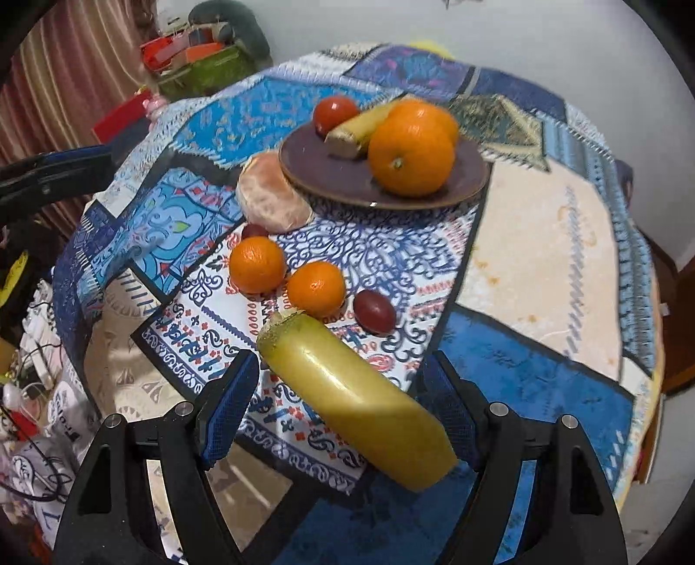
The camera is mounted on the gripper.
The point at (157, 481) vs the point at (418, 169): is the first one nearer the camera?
Yes
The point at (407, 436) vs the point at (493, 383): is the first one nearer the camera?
Yes
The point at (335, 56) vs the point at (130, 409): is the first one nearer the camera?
No
